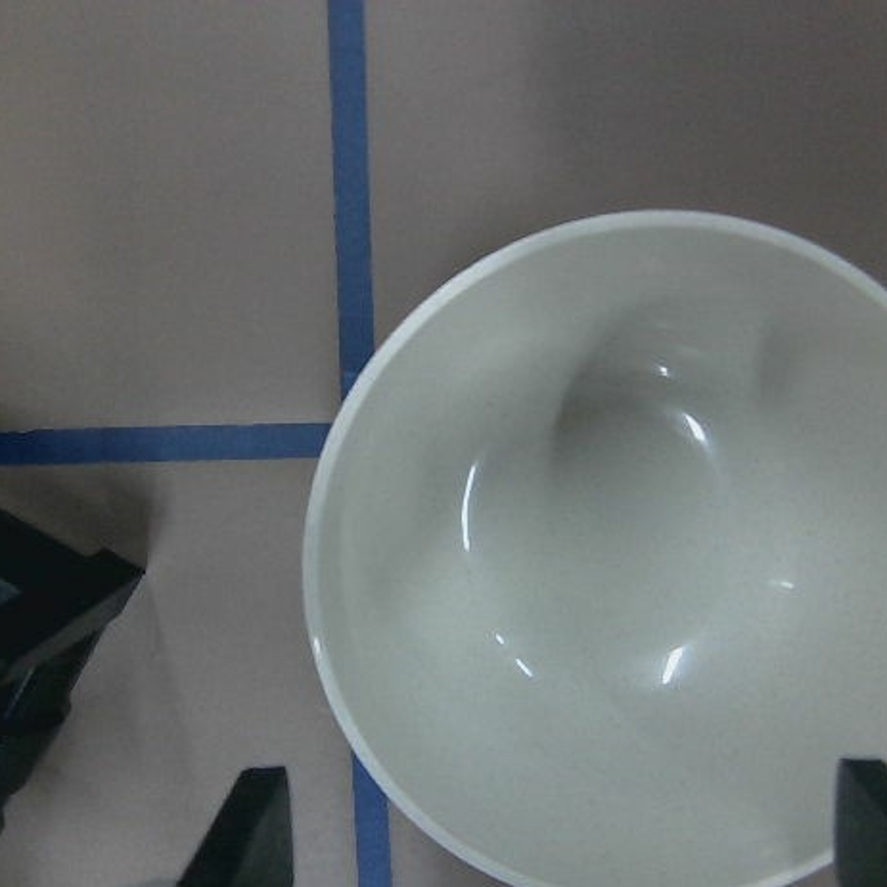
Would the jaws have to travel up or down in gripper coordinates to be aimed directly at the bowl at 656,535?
Move up.
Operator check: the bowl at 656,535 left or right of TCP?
Right, as far as I can tell.
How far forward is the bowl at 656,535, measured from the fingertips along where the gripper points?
3.9in forward.
